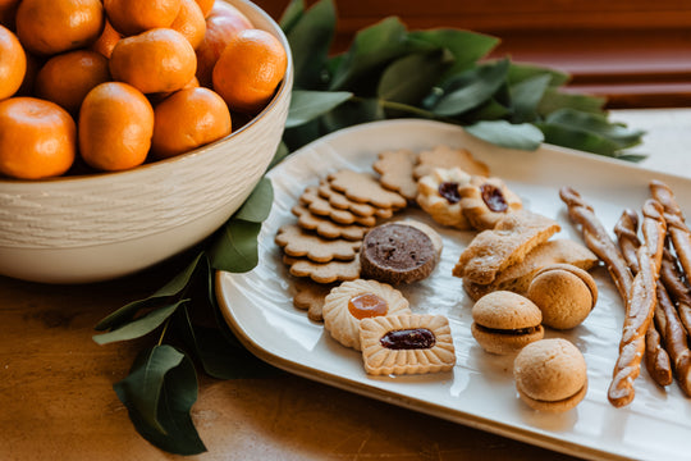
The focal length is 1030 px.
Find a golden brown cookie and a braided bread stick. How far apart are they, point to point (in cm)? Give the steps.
Golden brown cookie: pixel (534, 265), depth ≈ 59.0 cm
Braided bread stick: pixel (639, 305), depth ≈ 56.1 cm
Difference in the image plane ≈ 5.6 cm
Depth difference = 59.0 - 56.1 = 2.9 cm
Total distance = sqrt(difference in the image plane^2 + depth difference^2) = sqrt(5.6^2 + 2.9^2) = 6.3 cm
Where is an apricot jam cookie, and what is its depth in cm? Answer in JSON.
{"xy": [407, 345], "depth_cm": 54.3}
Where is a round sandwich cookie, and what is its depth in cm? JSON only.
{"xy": [399, 252], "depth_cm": 60.1}
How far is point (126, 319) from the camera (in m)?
0.562
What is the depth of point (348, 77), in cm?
74.2
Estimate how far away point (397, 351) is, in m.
0.537
